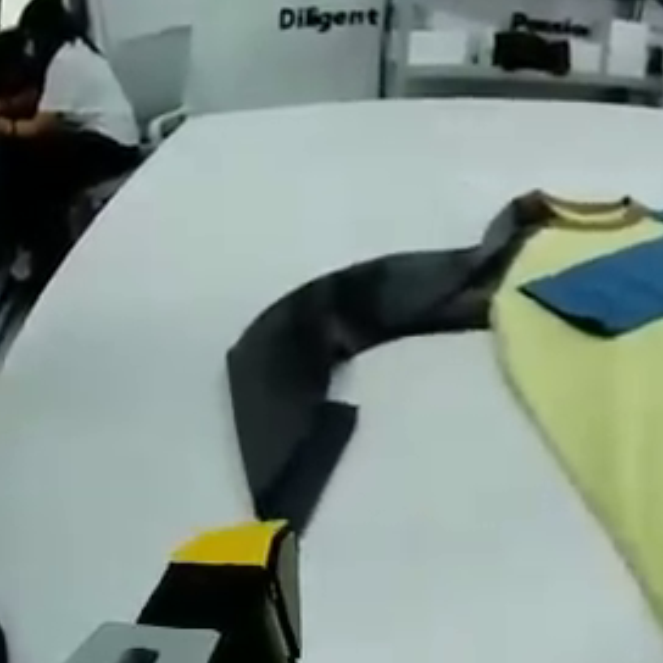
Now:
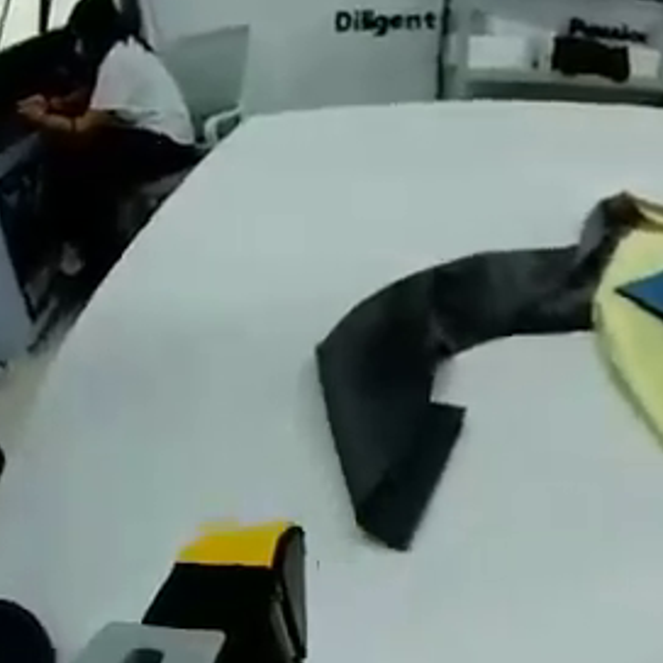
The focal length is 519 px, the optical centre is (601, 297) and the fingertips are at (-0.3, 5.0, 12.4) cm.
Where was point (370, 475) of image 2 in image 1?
[267, 475]
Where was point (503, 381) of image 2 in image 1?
[398, 381]
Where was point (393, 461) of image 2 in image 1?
[288, 461]
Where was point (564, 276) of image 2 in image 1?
[466, 276]
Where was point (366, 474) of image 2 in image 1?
[264, 474]
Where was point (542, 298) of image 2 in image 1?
[442, 298]
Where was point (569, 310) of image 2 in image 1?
[467, 310]
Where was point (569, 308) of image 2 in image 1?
[467, 307]
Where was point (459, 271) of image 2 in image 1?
[362, 274]
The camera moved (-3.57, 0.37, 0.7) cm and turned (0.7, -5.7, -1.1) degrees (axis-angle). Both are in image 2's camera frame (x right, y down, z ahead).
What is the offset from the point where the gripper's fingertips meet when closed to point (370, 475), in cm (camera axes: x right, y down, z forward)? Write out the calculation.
Match in image 1: (267, 475)
Lens distortion: too large to triangulate
Depth by eye ≈ 20.9 cm
Right of the camera ≈ -10.5 cm
Down from the camera ≈ 8.1 cm
From the fingertips = (right, down, depth) - fingertips = (-10.5, 8.1, 20.9) - (-0.3, 5.0, 12.4) = (-10.2, 3.1, 8.5) cm
Between the fingers? no
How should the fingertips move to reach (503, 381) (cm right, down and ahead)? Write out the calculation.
Match in image 1: (398, 381)
Lens distortion: too large to triangulate
Depth by eye ≈ 29.4 cm
Right of the camera ≈ -5.7 cm
Down from the camera ≈ 4.9 cm
From the fingertips = (right, down, depth) - fingertips = (-5.7, 4.9, 29.4) - (-0.3, 5.0, 12.4) = (-5.4, -0.1, 17.0) cm
Between the fingers? no
